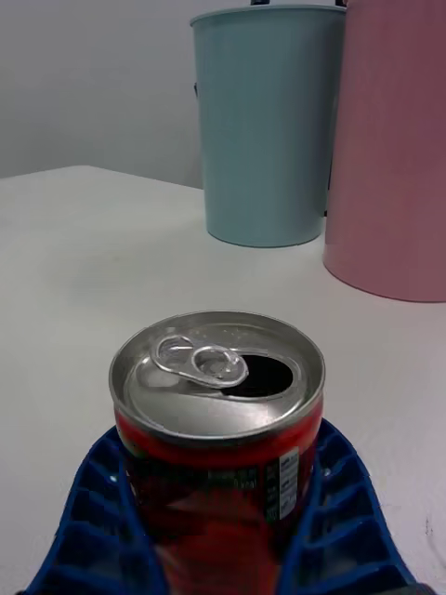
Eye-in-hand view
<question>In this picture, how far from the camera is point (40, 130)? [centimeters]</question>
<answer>127.6</answer>
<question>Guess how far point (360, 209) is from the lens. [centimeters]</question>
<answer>30.0</answer>
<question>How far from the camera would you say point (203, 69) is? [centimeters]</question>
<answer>35.9</answer>
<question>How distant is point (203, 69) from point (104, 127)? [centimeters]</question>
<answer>125.7</answer>
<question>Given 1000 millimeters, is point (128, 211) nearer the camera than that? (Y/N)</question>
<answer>Y</answer>
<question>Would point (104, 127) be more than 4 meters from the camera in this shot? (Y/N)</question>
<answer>N</answer>
